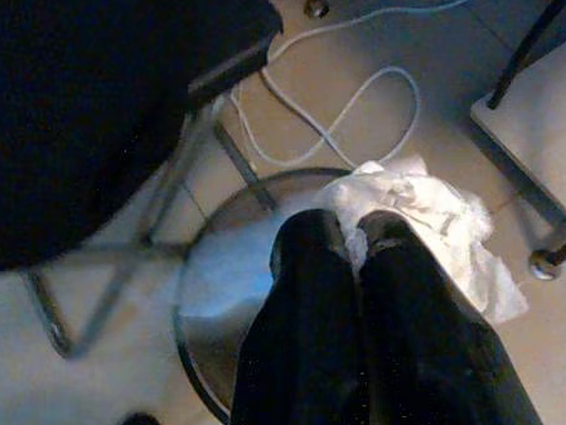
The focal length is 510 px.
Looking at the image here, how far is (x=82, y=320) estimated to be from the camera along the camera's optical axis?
2.383ft

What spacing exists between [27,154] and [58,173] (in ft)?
0.051

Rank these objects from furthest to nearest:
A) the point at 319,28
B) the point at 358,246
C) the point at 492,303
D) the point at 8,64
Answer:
the point at 319,28 → the point at 8,64 → the point at 492,303 → the point at 358,246

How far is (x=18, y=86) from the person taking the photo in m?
0.219

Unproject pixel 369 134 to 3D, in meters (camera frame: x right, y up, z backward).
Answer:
(0.143, 0.128, -0.818)

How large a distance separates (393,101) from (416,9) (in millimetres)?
175

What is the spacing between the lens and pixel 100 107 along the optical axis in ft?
0.782

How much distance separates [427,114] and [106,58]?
0.673 metres

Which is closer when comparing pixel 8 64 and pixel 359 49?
pixel 8 64

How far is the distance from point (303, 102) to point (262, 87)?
0.078m

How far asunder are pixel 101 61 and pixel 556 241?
70.6 cm

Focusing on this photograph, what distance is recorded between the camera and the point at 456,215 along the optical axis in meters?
0.107

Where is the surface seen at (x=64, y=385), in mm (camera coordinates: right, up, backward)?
(-295, -234, -701)

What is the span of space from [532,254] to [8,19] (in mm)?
718

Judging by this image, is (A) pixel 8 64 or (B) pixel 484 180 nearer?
(A) pixel 8 64

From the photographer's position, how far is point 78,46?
0.755ft

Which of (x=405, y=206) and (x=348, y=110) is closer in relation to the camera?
(x=405, y=206)

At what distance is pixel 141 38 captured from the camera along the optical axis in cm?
25.0

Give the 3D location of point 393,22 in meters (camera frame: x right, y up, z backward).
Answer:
(0.198, 0.338, -0.882)

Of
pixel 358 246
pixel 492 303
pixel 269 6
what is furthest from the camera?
pixel 269 6

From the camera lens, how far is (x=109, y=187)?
0.260m

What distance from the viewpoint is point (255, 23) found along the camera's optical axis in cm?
29.9

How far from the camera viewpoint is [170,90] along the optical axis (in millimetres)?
262
